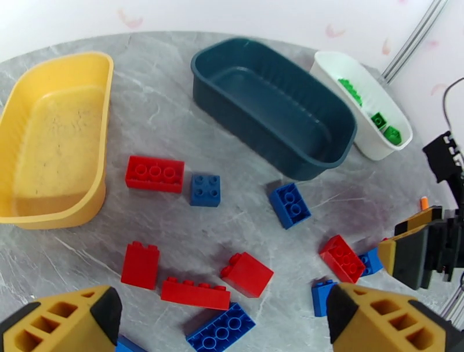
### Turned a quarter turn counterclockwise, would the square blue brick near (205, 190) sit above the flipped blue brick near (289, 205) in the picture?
No.

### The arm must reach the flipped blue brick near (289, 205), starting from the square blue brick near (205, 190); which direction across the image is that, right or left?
Right.

